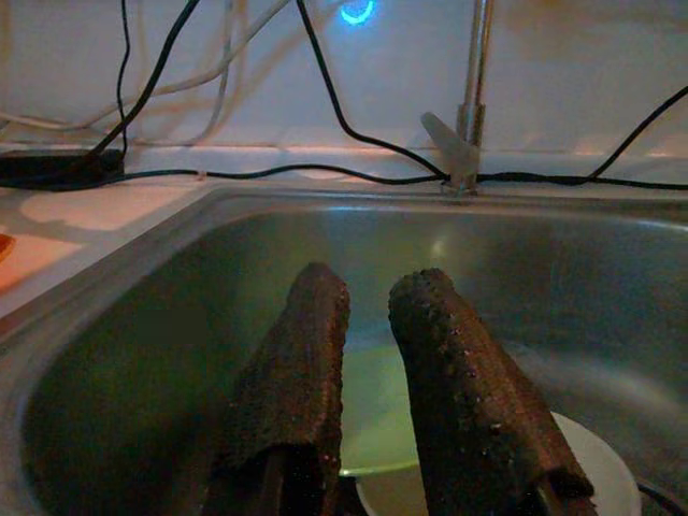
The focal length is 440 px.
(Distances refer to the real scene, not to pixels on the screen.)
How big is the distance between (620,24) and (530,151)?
146 mm

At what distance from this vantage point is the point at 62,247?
1.045ft

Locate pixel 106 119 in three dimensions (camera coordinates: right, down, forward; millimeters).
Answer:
(-285, -158, 513)

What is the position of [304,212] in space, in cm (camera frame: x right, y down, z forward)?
(-4.0, -3.9, 42.8)

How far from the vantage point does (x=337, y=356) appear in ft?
0.231

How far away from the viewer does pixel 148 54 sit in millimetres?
474

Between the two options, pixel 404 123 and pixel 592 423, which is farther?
pixel 404 123

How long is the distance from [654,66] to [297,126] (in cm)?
38.5

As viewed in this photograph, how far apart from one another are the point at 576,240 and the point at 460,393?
1.329ft

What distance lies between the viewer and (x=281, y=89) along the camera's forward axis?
0.487 meters

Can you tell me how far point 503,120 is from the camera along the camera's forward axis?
0.484 metres

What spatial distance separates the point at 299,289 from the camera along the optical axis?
0.295 ft

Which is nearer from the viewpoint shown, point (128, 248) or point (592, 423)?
point (128, 248)

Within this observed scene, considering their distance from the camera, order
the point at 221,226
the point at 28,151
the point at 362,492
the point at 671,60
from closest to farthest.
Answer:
the point at 362,492 < the point at 221,226 < the point at 671,60 < the point at 28,151

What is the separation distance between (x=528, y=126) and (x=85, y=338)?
0.468 m

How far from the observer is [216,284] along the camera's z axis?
14.35 inches

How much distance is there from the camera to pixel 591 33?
0.439m
